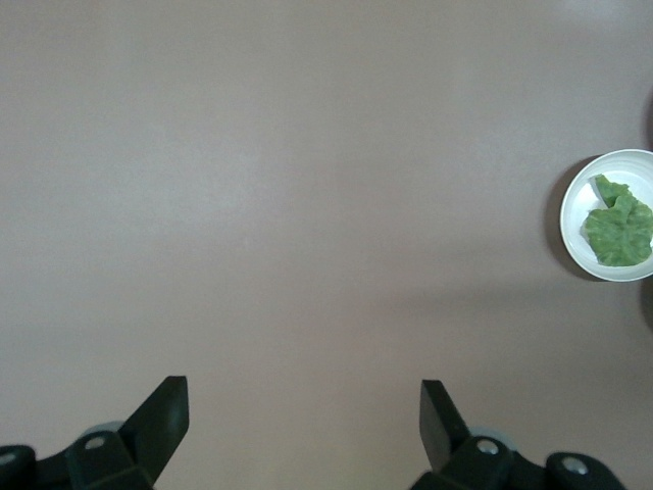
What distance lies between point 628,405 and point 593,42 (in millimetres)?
577

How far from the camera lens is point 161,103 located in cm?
59.9

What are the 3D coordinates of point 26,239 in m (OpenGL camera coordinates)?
(-0.481, 0.016, -0.621)

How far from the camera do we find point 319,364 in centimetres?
63.9

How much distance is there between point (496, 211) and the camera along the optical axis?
61.3 cm

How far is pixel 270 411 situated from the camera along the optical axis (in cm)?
64.7

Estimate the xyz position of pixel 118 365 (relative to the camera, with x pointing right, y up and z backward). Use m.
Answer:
(-0.344, -0.190, -0.641)

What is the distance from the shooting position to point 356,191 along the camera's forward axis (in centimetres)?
61.1

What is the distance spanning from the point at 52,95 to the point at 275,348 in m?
0.521

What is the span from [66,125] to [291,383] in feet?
1.755

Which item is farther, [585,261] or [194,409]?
[194,409]

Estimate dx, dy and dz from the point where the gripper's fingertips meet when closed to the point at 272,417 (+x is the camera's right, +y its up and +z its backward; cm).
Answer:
(-8.3, -21.3, -48.4)

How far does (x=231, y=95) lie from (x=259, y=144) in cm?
8.5

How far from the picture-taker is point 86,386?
25.38 inches

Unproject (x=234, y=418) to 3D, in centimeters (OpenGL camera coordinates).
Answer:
(-15.7, -27.8, -64.9)

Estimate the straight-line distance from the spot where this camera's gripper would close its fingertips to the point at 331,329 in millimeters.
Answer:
474

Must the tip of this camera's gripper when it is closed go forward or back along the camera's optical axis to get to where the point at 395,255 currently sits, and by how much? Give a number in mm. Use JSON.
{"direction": "forward", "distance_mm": 456}

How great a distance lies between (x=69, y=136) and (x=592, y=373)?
910mm

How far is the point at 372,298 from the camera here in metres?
0.628

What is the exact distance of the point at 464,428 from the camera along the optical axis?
0.117 m

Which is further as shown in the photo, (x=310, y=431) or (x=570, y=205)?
(x=310, y=431)

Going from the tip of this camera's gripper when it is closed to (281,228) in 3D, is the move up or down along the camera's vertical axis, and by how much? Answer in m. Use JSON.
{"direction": "up", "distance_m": 0.095}

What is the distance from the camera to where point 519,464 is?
0.336 ft

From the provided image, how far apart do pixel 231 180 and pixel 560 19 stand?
550mm
